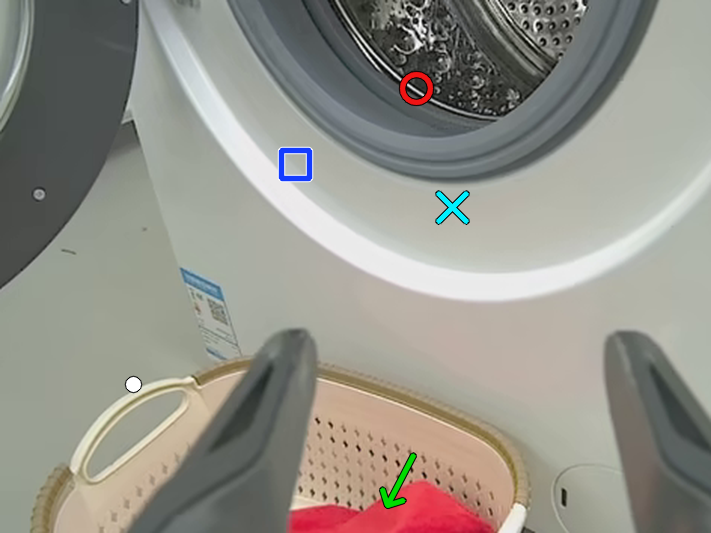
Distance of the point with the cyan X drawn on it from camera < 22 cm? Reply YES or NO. NO.
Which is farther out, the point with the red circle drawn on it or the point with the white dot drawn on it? The point with the white dot drawn on it.
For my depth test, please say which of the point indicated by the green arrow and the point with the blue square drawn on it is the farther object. The point with the blue square drawn on it.
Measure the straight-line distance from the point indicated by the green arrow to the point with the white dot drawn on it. 42.0 cm.
